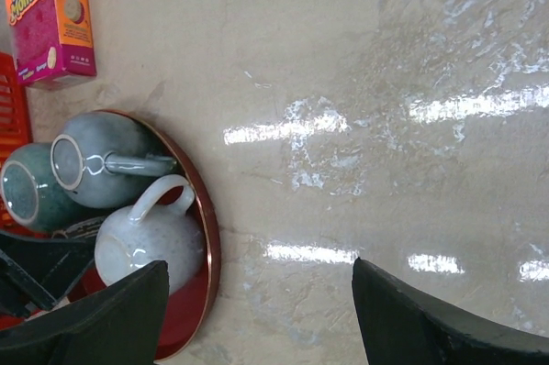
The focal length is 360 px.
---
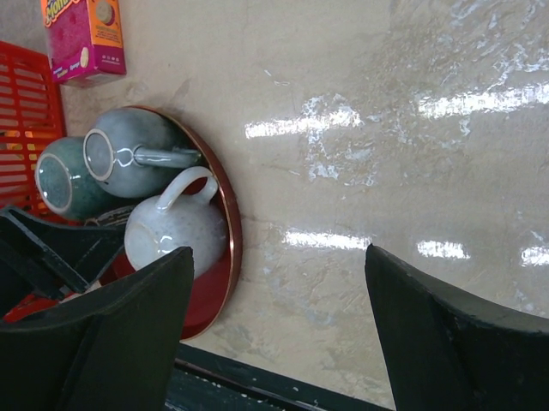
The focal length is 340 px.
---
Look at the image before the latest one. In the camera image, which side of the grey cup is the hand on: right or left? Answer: right
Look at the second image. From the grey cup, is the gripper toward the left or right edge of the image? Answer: right
